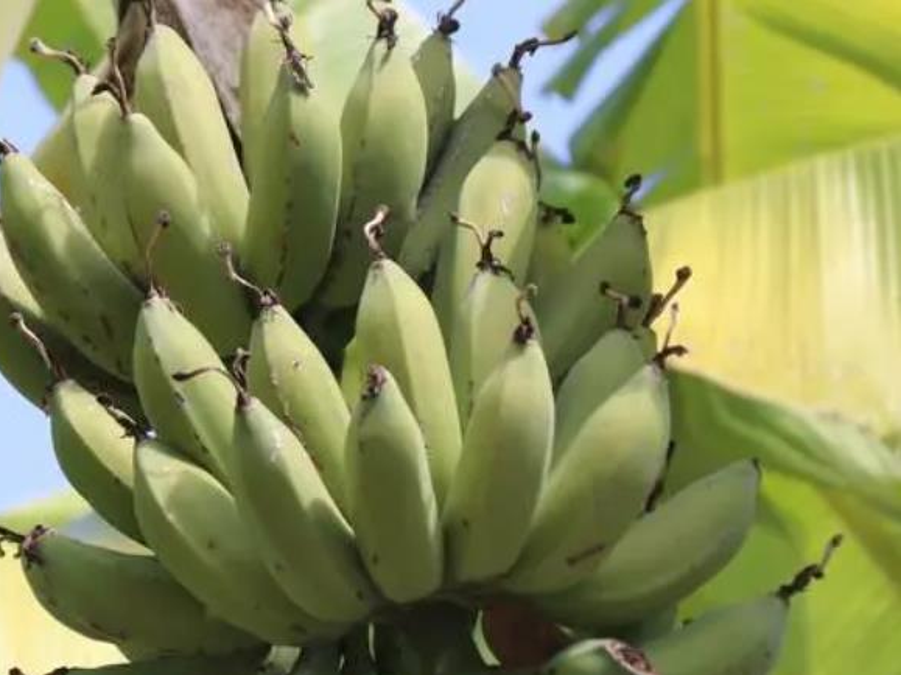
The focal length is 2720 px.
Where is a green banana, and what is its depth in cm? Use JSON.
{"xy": [377, 160], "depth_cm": 115.5}
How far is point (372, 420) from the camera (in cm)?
101.2
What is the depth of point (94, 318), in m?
1.150
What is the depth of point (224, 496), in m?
1.073
